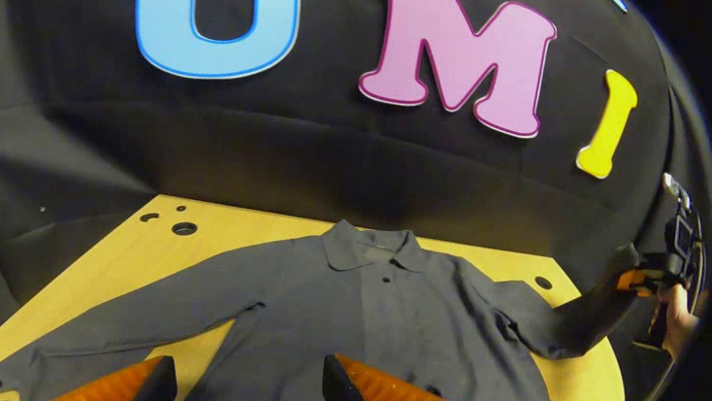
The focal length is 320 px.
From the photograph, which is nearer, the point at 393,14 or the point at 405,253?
the point at 393,14

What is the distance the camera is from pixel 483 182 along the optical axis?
0.599 m

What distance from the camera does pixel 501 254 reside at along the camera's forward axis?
2.340 ft

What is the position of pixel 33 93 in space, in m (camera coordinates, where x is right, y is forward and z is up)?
(-0.679, 0.370, 0.314)

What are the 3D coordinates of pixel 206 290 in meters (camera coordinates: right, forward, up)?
(-0.217, 0.404, -0.154)

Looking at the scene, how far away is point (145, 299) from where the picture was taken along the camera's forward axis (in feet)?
1.131

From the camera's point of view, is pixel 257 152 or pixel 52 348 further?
pixel 257 152

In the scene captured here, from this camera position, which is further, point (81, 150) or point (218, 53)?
point (81, 150)

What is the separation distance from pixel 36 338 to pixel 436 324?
57.0 cm

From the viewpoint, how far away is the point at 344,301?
1.492 ft

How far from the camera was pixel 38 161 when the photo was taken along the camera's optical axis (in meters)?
0.416

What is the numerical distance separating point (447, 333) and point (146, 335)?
0.416 metres

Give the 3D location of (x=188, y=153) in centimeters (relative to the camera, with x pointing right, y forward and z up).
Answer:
(-33.2, 55.8, 11.5)

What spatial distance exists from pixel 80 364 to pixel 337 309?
0.364m

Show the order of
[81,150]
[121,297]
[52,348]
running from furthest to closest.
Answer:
[81,150], [121,297], [52,348]

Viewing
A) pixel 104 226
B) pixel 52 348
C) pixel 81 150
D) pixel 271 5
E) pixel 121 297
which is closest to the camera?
pixel 52 348

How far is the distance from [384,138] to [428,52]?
0.194 metres

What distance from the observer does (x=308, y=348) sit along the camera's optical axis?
0.348 metres

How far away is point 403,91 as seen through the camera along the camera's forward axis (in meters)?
0.493

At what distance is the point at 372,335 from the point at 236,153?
1.456ft

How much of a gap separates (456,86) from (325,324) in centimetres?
47.2

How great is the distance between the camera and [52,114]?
1.387ft

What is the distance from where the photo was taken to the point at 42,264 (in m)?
0.445
